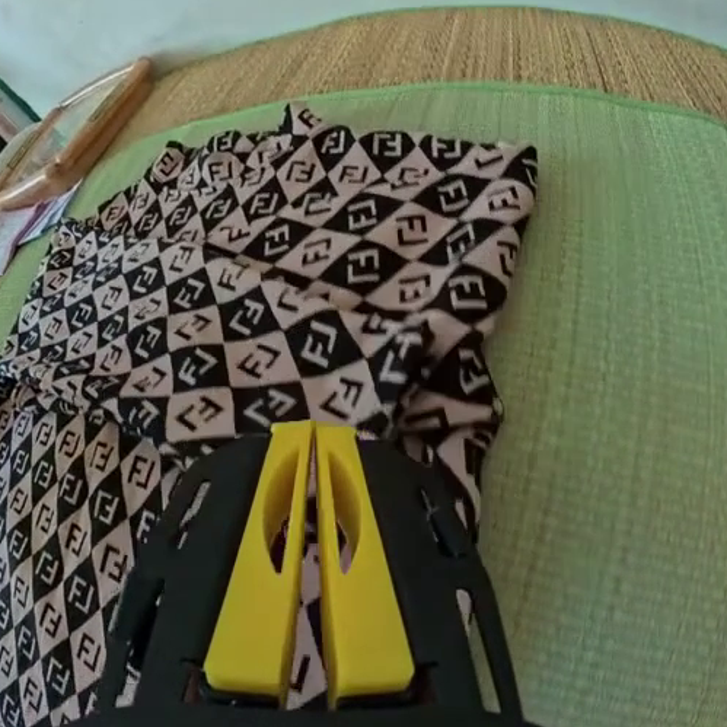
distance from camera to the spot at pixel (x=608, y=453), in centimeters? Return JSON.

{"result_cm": 21.1}

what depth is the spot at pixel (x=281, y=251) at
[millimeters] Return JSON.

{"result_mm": 329}

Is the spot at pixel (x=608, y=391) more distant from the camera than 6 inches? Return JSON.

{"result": true}

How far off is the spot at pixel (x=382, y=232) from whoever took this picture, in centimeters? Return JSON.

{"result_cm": 30.6}

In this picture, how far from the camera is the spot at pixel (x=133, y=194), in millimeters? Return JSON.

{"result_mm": 482}

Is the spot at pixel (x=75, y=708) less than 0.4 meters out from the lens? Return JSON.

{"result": true}

